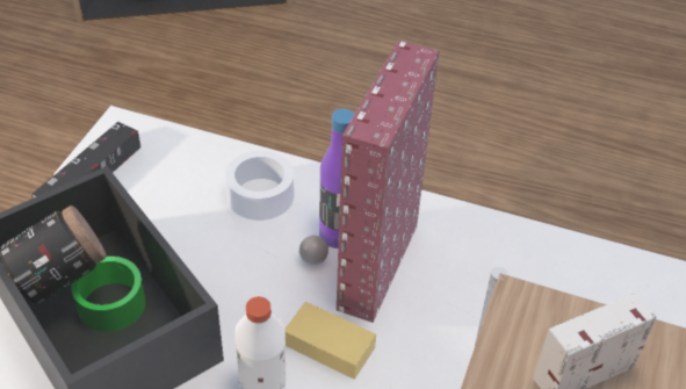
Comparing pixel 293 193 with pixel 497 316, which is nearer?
pixel 497 316

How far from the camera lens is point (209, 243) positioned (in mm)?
1369

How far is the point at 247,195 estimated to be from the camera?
1.37 metres

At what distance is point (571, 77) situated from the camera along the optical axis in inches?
105.67

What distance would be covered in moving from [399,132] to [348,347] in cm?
30.4

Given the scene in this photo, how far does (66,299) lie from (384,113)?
21.02 inches

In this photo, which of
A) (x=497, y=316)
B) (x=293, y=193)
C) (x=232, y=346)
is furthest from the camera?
(x=293, y=193)

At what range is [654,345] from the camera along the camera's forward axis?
81.5cm

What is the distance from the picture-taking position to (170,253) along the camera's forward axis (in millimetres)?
1195

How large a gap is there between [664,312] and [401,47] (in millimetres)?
530

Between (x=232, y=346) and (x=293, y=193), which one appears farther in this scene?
(x=293, y=193)

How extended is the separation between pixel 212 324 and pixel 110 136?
1.474 feet

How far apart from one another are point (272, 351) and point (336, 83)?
5.293 feet

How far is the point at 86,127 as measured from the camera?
247.8 centimetres

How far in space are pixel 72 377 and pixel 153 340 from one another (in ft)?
0.33

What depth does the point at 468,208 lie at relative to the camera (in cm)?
143.3

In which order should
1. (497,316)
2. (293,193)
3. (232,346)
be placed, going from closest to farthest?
(497,316) → (232,346) → (293,193)

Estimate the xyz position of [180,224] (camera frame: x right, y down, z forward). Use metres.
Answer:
(-0.244, 0.045, 1.393)

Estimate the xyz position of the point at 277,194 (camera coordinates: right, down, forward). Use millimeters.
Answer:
(-96, 0, 1377)

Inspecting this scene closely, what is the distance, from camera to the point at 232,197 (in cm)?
139.3

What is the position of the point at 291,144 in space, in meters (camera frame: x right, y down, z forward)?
(-0.135, -0.132, 2.452)

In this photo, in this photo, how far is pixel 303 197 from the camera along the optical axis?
143.9cm
